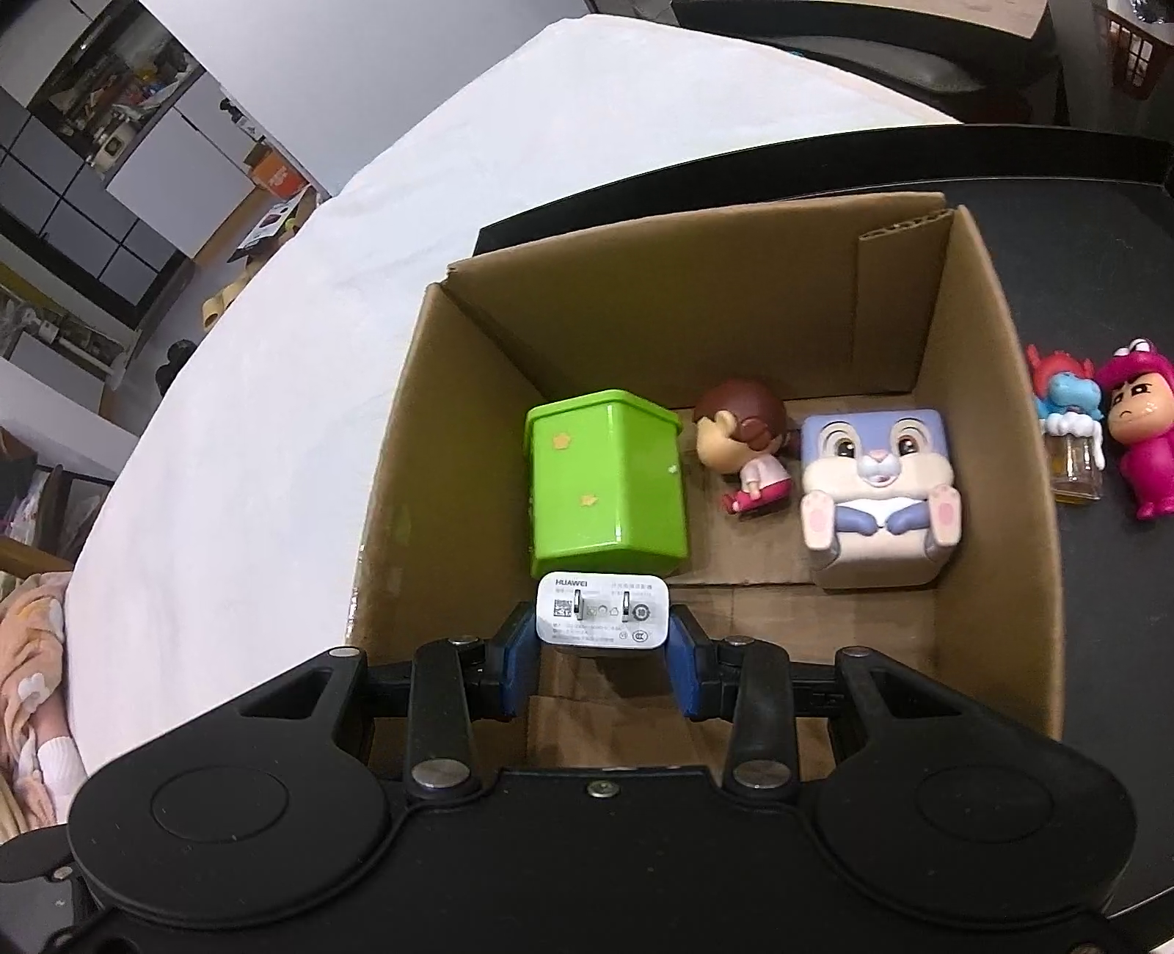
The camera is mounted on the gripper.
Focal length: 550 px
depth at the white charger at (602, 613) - 12.2 cm
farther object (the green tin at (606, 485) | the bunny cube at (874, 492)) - The green tin
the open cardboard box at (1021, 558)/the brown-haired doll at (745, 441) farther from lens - The brown-haired doll
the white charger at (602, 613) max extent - 3.1 cm
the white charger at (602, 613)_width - 1.7 cm
